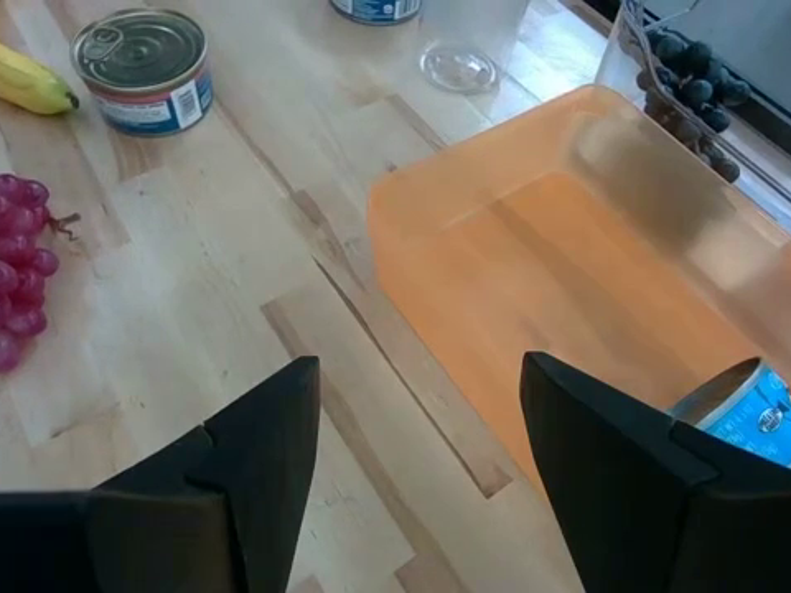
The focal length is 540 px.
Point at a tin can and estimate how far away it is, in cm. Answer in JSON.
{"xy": [140, 50], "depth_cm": 35.2}
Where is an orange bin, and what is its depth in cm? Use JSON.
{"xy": [572, 246], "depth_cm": 35.1}
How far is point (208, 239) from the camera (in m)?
0.331
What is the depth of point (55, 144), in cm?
36.0
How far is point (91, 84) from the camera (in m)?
0.340
